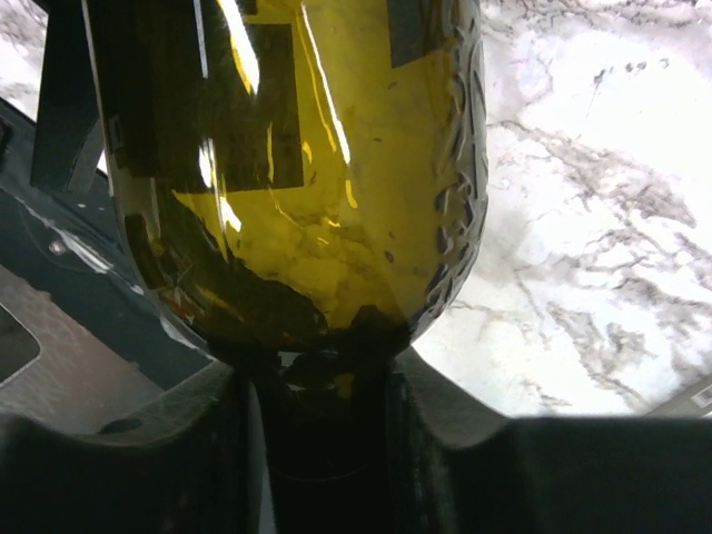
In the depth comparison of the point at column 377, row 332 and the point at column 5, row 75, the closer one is the point at column 377, row 332.
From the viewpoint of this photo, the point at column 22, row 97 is 39 centimetres away.
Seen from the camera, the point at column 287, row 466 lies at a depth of 11 centimetres.
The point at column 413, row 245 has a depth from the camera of 10 centimetres.
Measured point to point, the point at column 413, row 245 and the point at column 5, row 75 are 44 centimetres apart.
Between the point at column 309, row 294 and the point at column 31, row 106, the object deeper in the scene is the point at column 31, row 106.
